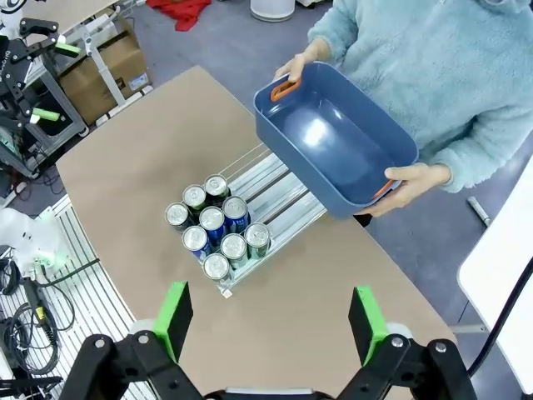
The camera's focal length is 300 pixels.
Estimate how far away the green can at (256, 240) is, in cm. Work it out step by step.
Physical size ~ 4.8 cm
Opposite edges: (246, 243), (270, 238)
Size in the image = sqrt((270 - 246)**2 + (243 - 238)**2) = 25 px
Distance = focal length * physical size / size in the image = 300 * 4.8 / 25 = 57.6 cm
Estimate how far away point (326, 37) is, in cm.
59.9
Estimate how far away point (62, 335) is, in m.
0.744
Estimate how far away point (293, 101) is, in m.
0.608
